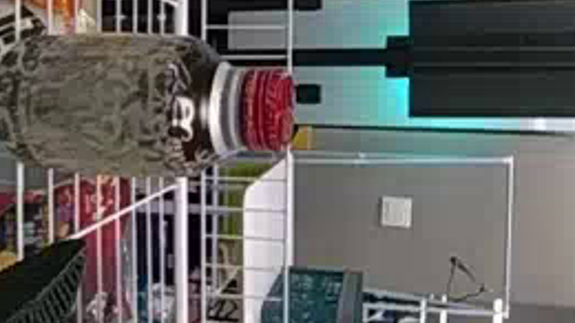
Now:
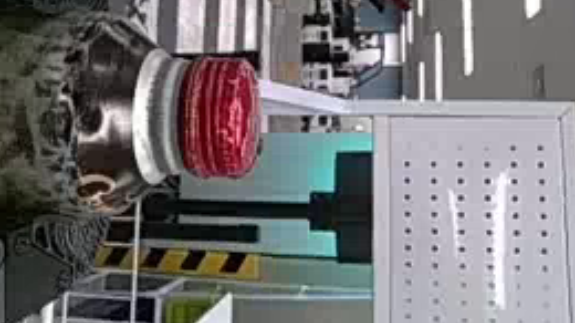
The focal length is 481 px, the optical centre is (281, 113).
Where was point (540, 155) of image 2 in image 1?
out of view
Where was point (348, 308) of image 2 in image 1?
[405, 175]
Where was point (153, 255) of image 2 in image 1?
hidden
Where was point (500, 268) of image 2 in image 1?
out of view
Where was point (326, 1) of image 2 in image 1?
out of view
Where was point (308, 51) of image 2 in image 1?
out of view
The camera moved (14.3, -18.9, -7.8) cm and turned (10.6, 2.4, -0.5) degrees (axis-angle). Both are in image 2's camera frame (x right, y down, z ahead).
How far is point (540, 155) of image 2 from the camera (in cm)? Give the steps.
Same point in image 1: out of view, so can't triangulate
Depth by eye ≈ 44.3 cm
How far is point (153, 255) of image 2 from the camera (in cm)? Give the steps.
Same point in image 1: hidden, so can't triangulate
Depth by eye ≈ 220.7 cm
